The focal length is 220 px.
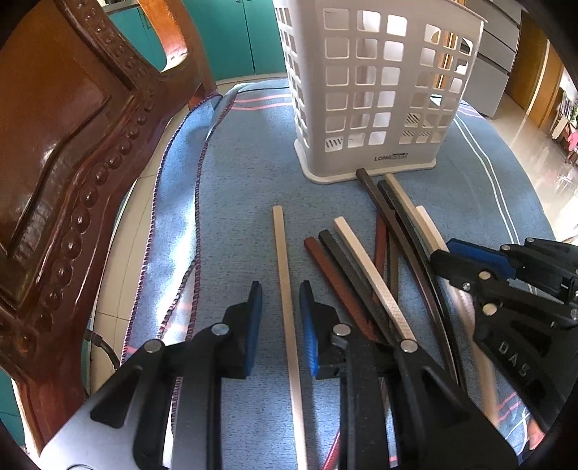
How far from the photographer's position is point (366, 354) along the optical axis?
6.4 centimetres

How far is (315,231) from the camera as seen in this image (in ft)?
0.49

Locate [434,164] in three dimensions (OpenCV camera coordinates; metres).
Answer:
(0.146, -0.065, 0.165)

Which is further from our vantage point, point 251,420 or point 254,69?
point 254,69

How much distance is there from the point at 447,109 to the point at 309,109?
11.1 centimetres

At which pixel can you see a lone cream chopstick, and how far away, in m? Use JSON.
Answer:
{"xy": [283, 274], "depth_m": 0.135}

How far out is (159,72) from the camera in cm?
12.0

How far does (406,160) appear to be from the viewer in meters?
0.16

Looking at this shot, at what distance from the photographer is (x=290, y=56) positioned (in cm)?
10.4

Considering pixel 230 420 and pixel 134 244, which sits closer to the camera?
pixel 230 420

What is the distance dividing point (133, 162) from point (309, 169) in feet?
0.42

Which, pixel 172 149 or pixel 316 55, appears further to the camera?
pixel 172 149

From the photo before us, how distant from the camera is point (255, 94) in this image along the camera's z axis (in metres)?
0.23

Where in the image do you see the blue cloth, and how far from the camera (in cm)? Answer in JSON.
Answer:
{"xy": [235, 173], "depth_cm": 17.4}

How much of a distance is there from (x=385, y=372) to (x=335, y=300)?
0.07 metres

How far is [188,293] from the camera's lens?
5.13 inches

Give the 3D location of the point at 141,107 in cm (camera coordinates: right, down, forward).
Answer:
(-9.4, -8.6, 11.1)

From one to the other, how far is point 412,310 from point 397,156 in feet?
0.39

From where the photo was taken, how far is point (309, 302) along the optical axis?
106mm
